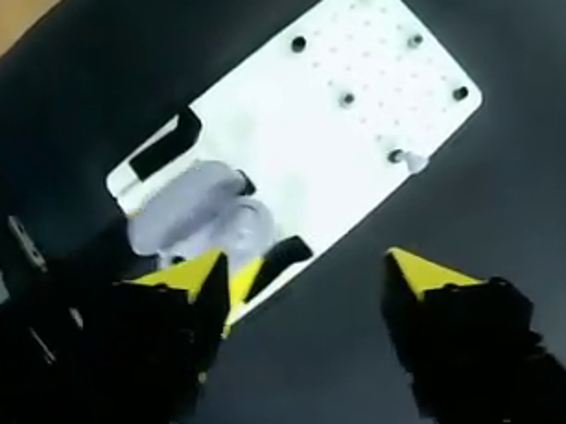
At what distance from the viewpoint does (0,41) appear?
1.03m

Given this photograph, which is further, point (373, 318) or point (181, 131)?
point (373, 318)

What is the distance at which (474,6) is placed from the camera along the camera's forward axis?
0.30 metres

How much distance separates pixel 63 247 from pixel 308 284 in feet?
0.72

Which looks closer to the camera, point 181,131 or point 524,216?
point 181,131

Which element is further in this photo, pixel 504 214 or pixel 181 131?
pixel 504 214

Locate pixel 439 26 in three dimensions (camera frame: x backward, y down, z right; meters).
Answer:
(-0.299, -0.161, 0.140)

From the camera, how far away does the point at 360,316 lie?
322mm

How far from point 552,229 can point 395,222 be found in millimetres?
166

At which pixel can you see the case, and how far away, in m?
[198, 211], 0.138 m

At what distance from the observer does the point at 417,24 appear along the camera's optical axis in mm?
294

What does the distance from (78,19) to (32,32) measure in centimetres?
6.0

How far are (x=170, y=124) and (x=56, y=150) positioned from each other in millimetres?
117

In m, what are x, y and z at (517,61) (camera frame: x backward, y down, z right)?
(-0.301, -0.132, 0.222)

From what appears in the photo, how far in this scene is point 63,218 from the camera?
31.7 centimetres

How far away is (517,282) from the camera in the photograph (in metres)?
0.32

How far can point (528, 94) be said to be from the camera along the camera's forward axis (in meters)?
0.30

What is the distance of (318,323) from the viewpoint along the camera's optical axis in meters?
0.32
